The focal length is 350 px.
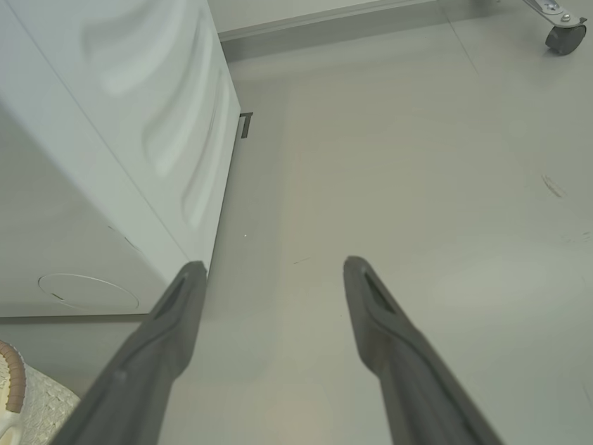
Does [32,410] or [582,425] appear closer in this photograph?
[32,410]

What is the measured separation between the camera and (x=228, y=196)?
571 mm

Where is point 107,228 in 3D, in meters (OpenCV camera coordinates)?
(-0.157, 0.005, 0.280)

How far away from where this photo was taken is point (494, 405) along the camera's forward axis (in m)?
0.341

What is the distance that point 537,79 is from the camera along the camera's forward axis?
62.8 cm

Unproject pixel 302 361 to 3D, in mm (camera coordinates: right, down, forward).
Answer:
(7, 156, 391)

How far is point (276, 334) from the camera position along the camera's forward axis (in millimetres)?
415

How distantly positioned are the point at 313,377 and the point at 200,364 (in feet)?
0.441

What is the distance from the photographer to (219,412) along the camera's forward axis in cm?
37.0

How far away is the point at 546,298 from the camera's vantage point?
1.302 feet

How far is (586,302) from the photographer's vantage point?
0.386 m

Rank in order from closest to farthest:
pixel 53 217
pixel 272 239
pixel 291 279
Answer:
pixel 53 217, pixel 291 279, pixel 272 239

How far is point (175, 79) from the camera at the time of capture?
0.403m

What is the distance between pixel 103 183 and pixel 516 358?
0.428m

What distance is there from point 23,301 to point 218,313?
24.2 centimetres

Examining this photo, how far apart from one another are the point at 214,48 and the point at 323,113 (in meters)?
0.231

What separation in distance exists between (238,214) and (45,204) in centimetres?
30.7

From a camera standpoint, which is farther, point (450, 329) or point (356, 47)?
point (356, 47)

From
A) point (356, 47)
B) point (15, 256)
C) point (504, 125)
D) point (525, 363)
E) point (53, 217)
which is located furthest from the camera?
point (356, 47)

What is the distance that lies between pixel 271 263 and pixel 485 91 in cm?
49.7

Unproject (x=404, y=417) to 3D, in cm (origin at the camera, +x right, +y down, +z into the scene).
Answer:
(2.2, 3.9, 7.1)

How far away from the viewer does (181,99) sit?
416 mm

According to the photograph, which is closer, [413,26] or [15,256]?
[15,256]
